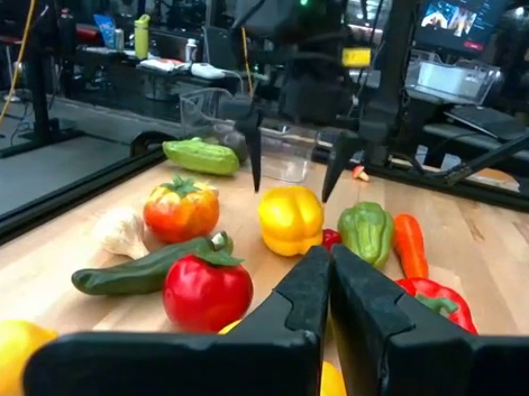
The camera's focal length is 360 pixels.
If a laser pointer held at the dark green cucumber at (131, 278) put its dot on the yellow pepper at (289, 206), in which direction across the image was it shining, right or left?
right
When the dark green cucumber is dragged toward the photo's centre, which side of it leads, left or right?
right
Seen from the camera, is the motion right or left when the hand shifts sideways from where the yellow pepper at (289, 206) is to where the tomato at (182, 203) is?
left
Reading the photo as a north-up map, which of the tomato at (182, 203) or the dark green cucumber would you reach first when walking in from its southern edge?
the dark green cucumber
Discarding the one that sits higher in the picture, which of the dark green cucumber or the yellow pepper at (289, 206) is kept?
the dark green cucumber
